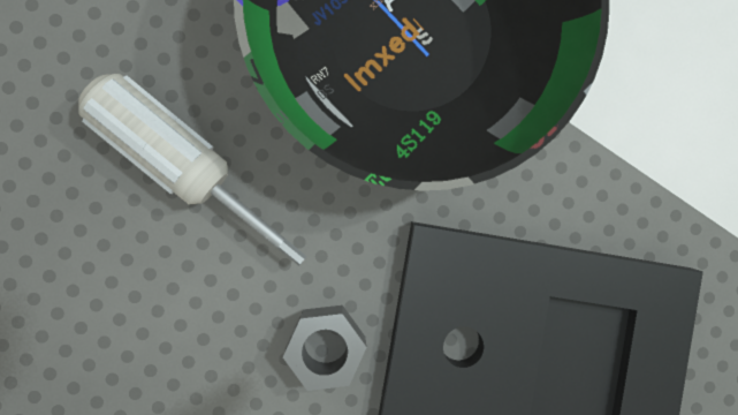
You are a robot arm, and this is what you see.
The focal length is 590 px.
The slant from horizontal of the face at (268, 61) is 67 degrees.
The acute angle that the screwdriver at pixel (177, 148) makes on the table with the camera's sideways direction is 40 degrees.
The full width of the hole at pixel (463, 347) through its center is 1.5cm.
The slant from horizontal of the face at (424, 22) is 0 degrees.
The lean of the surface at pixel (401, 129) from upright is 48 degrees.
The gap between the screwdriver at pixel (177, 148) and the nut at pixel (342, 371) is 1.8cm.
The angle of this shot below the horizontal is 85 degrees.
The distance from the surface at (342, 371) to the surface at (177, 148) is 9.6cm.
